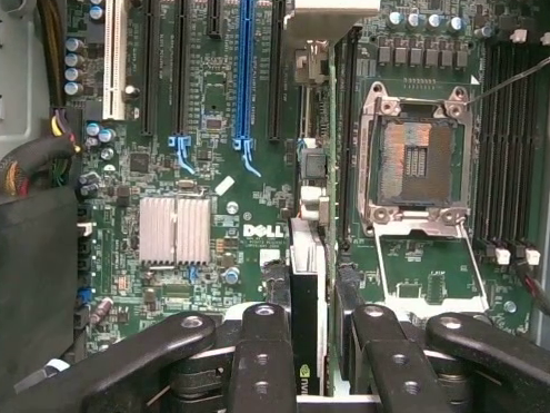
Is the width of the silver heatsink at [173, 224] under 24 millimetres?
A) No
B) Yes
A)
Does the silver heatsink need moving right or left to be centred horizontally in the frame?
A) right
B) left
A)
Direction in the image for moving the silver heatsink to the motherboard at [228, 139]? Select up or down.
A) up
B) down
A)
